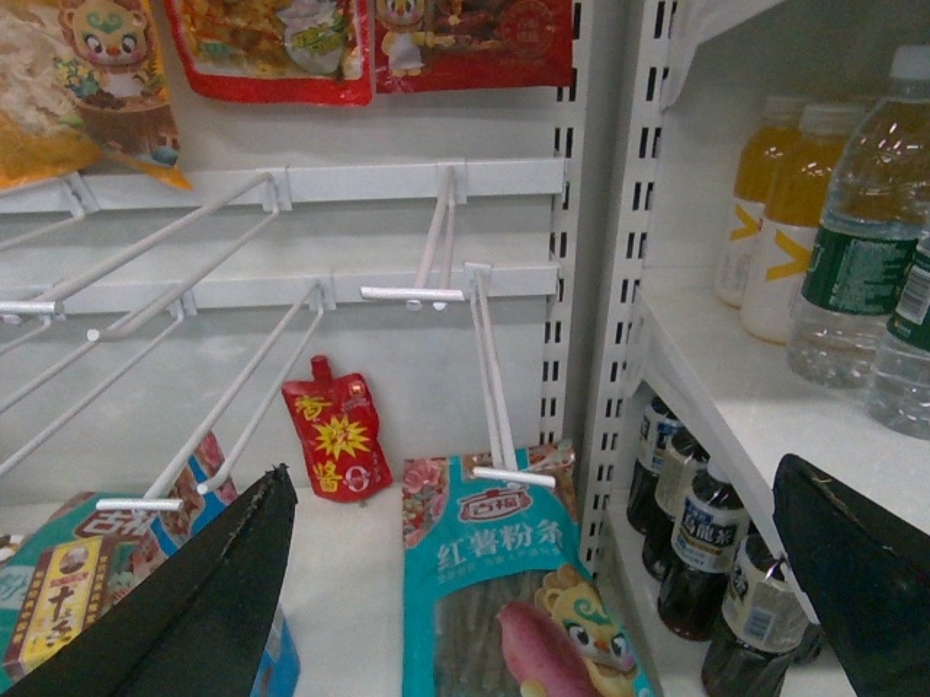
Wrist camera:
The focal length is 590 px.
<question>How wide is the red pouch at x=334, y=413 where the fingers would close on it?
(A) 4.7 cm (B) 8.7 cm</question>
<answer>B</answer>
